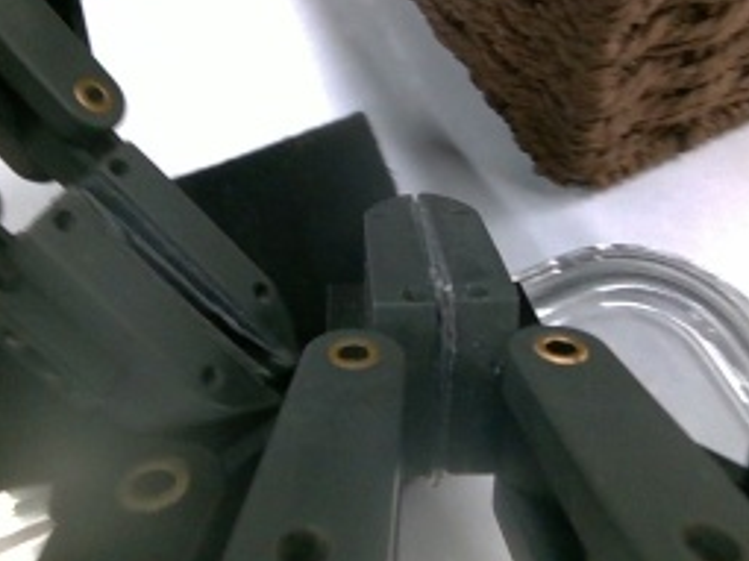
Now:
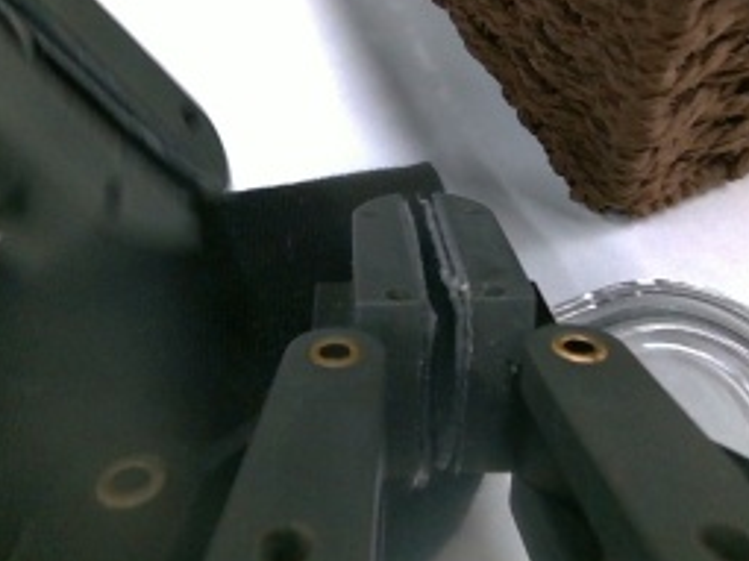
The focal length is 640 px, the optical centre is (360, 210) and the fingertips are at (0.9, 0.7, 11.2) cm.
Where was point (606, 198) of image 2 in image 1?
[566, 169]
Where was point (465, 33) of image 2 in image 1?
[433, 22]
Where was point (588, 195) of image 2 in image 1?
[551, 168]
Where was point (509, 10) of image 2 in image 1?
out of view
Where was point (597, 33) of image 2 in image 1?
[548, 12]
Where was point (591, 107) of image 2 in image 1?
[548, 83]
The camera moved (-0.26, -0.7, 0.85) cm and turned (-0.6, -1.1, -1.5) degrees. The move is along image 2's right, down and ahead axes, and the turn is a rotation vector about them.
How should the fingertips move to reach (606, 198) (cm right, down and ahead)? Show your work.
In image 1: (566, 169)
Lens distortion: small
Corrected for the turn = (566, 169) rotated by (0.6, 1.1, 1.5) degrees = (581, 168)
Shift in y = 168 - 198 = -30 px
Pixels from centre = 168 - 210 = -42 px
Depth = (focal length * move down - pixels from centre * move ahead) / shift = (640 * (-0.7) - (-42) * 0.85) / (-30) = (-448 - (-35.7)) / (-30) = -412.3 / (-30) = 13.7 cm
Right of the camera = (x - centre x) * depth / focal length = (606 - 360) * 13.7 / 640 = 5.3 cm
Down from the camera = (y - centre y) * depth / focal length = (198 - 210) * 13.7 / 640 = -0.3 cm
From the fingertips = (right, down, depth) - fingertips = (5.3, -0.3, 13.7) - (0.9, 0.7, 11.2) = (4.4, -1.0, 2.5) cm
Would closing now pinch that exact spot? no
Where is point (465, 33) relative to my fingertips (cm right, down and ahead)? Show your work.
In image 1: (433, 22)
Lens distortion: small
Corrected for the turn = (433, 22) rotated by (0.6, 1.1, 1.5) degrees = (451, 16)
Shift in y = 16 - 33 = -17 px
Pixels from centre = 16 - 210 = -194 px
Depth = (focal length * move down - pixels from centre * move ahead) / shift = (640 * (-0.7) - (-194) * 0.85) / (-17) = (-448 - (-164.9)) / (-17) = -283.1 / (-17) = 16.7 cm
Right of the camera = (x - centre x) * depth / focal length = (465 - 360) * 16.7 / 640 = 2.7 cm
Down from the camera = (y - centre y) * depth / focal length = (33 - 210) * 16.7 / 640 = -4.6 cm
From the fingertips = (right, down, depth) - fingertips = (2.7, -4.6, 16.7) - (0.9, 0.7, 11.2) = (1.8, -5.3, 5.5) cm
Would closing now pinch that exact spot? no
